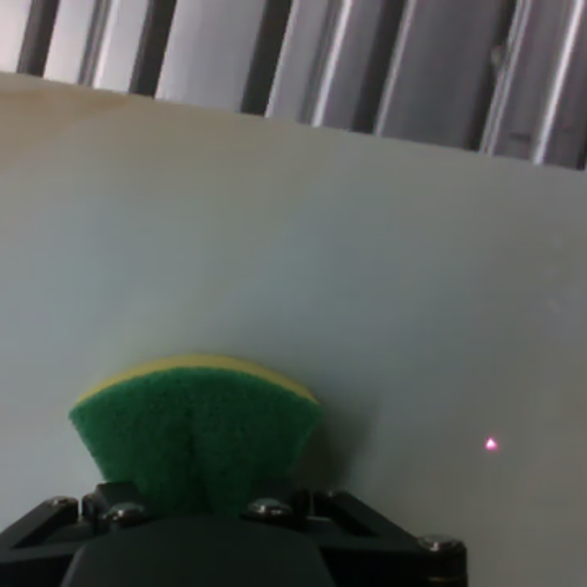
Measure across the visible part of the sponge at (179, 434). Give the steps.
True size ≈ 5.7 cm
Edges: (78, 432), (306, 438)
Size in the image = √((306 - 78)² + (438 - 432)²) = 228 px
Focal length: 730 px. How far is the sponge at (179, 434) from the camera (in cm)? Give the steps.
Depth = focal length · true size / size in the image = 730 · 5.7 / 228 = 18.2 cm
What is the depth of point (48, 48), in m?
0.26
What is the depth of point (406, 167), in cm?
26.1
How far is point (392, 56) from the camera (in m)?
0.26
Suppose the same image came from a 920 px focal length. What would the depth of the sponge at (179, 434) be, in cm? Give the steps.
Depth = focal length · true size / size in the image = 920 · 5.7 / 228 = 23.0 cm
